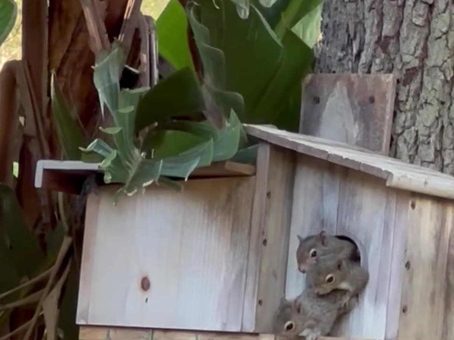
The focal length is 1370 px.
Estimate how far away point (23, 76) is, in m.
2.466
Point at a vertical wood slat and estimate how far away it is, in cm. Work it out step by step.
Pixel: (269, 236)
Opposite edges: (258, 330), (278, 147)
Size in the image = √((278 − 258)² + (330 − 147)²) = 184 px
Physical size ≈ 25.0 cm
Distance = focal length × physical size ÷ size in the image = 1370 × 25.0 ÷ 184 = 186.1 cm
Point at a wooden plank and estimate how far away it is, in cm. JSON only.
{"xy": [382, 167], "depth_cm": 173.8}
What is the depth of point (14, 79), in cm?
249.0
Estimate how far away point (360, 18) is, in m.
2.135
